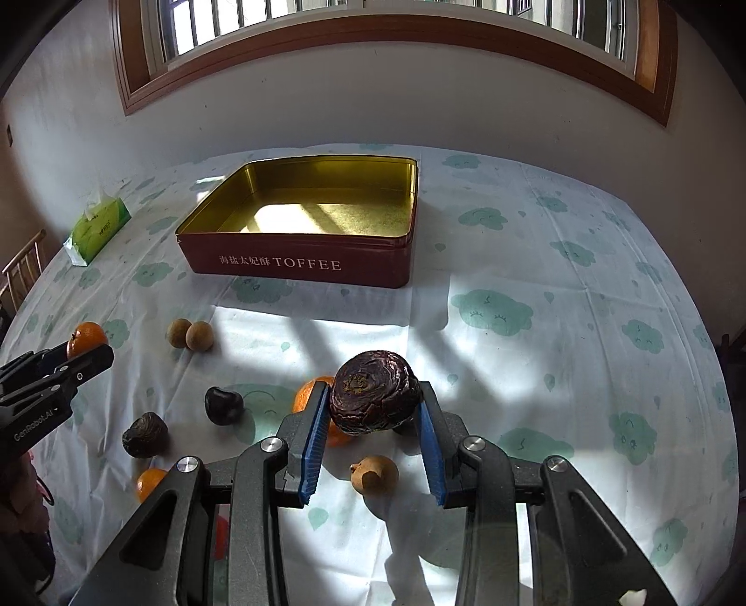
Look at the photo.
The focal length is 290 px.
(1) A person faces the camera. To push the small brown fruit near column 200, row 337 toward the dark wrinkled purple fruit near column 376, row 392, which way should they slide it, their left or right? Format: JSON
Solution: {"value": "left"}
(2) Would `dist(the dark wrinkled purple fruit near column 376, row 392) > dist(the orange near column 335, row 438)` evaluate to true, with dist measured from the camera? Format: JSON
Solution: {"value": "no"}
(3) To pass between the small brown fruit near column 200, row 337 and the dark wrinkled purple fruit near column 376, row 392 without going around either, which side of the small brown fruit near column 200, row 337 should the fingers skim past, left or right? Format: JSON
Solution: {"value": "right"}
